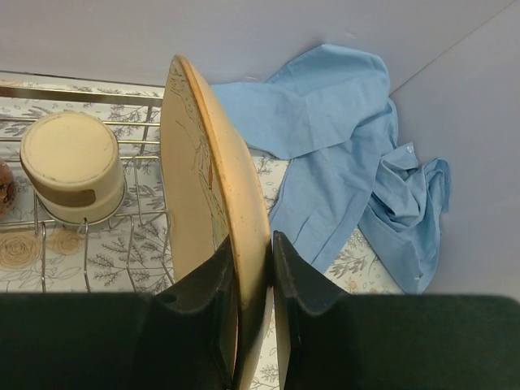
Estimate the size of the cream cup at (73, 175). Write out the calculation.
Real span ≈ 9.6 cm
Edge pixels: (61, 112), (83, 222)
Apparent span = sqrt((83 - 61)^2 + (222 - 112)^2) = 112 px
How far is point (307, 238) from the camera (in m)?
0.432
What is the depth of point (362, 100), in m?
0.463
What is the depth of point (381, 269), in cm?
48.0
